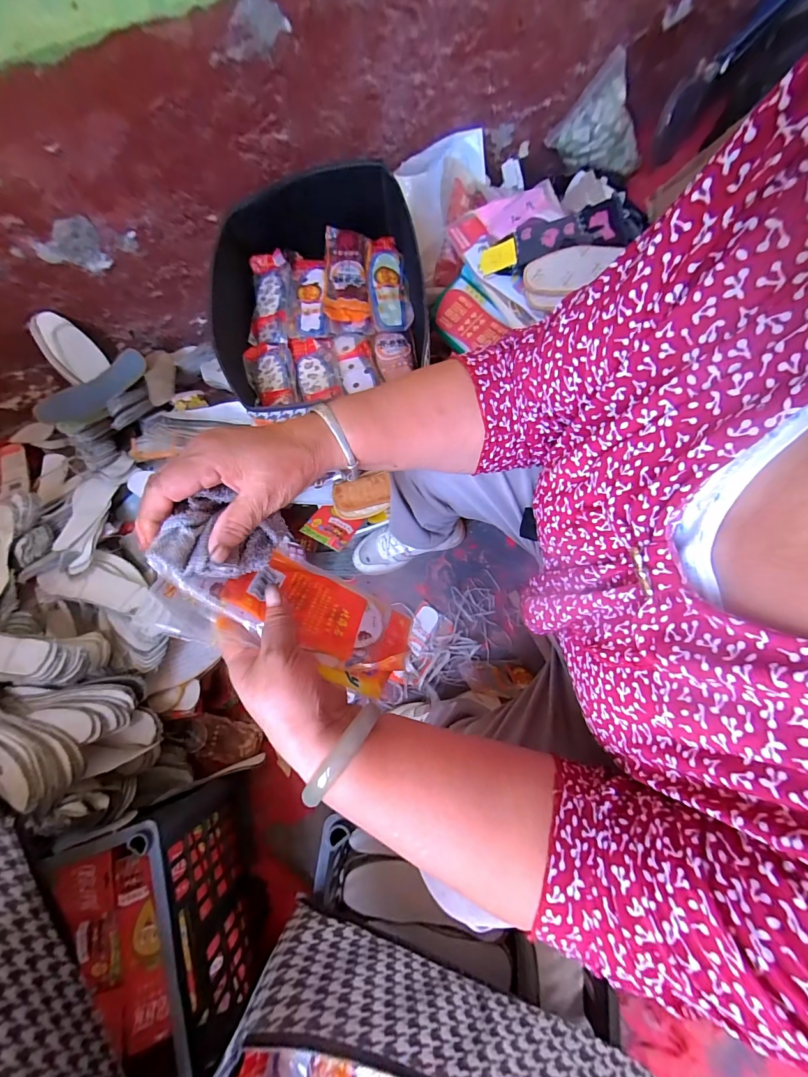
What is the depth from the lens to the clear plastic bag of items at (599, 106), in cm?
99.0
